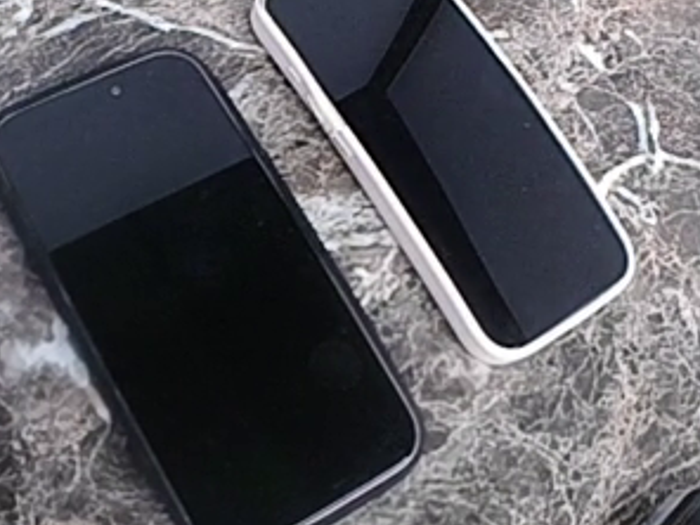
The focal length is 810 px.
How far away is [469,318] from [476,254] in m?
0.021

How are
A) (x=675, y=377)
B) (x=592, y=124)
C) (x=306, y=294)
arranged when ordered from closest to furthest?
(x=306, y=294)
(x=675, y=377)
(x=592, y=124)

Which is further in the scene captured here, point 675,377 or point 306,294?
point 675,377

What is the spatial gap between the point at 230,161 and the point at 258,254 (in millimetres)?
30

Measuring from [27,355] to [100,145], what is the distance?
6.6 centimetres

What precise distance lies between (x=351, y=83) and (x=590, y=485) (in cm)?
15.2

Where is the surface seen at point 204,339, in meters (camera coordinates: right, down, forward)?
(-0.040, 0.021, 0.219)

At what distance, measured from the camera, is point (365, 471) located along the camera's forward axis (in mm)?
219

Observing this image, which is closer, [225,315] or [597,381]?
[225,315]

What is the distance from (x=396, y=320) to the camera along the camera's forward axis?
251mm

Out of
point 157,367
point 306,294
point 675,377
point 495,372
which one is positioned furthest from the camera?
point 675,377

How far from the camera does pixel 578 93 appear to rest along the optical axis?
1.022 ft

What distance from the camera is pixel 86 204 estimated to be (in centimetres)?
22.3

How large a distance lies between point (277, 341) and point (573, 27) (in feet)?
0.639

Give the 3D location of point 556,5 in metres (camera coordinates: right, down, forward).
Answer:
(0.090, -0.108, 0.327)

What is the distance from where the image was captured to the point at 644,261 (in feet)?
0.955

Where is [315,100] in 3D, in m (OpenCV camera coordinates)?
(-0.010, -0.052, 0.259)

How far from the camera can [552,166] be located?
276mm

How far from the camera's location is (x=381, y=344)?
23.3 cm

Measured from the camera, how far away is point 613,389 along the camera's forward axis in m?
0.267

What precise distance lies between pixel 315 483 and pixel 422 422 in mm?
36

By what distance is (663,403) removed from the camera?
272 mm
